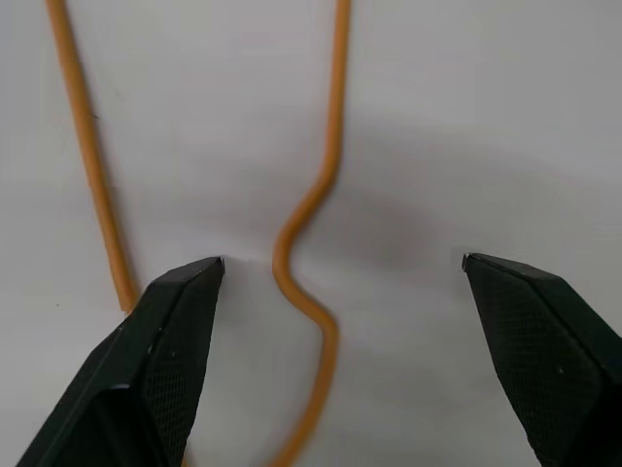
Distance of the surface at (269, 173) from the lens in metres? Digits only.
0.104
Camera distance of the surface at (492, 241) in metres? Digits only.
0.108
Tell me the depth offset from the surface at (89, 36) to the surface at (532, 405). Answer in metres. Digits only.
-0.030
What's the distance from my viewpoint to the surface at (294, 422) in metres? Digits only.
0.101
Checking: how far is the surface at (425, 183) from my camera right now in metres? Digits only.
0.107
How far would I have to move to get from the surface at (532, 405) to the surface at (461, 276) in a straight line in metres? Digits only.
0.041
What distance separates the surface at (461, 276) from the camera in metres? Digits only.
0.106
